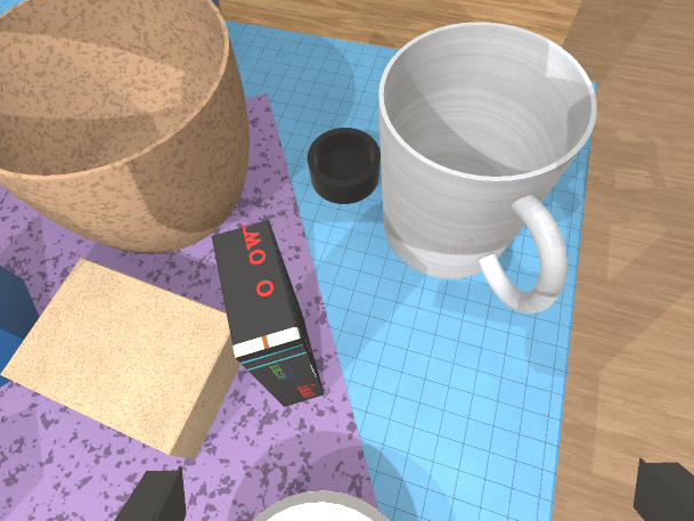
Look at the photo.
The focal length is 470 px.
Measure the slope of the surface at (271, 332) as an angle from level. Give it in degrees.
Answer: About 0 deg.
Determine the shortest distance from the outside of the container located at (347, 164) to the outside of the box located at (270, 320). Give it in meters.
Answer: About 0.075m.
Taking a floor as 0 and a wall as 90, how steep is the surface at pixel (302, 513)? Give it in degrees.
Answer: About 0 deg.
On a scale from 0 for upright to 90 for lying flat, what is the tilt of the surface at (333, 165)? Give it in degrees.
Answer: About 90 deg.
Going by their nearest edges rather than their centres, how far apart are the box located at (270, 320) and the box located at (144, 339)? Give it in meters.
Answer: About 0.008m.
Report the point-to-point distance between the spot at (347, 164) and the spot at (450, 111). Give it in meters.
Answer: About 0.076m.
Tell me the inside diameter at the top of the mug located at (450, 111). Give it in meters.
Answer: About 0.083m.
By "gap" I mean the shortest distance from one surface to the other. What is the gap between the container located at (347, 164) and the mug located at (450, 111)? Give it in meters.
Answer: About 0.010m.
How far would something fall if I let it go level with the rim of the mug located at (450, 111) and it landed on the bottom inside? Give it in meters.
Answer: About 0.102m.
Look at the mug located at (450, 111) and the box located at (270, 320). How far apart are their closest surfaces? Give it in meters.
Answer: About 0.060m.
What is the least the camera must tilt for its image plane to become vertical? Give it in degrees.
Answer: About 65 deg.
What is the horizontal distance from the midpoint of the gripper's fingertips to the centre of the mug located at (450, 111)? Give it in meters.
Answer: About 0.151m.
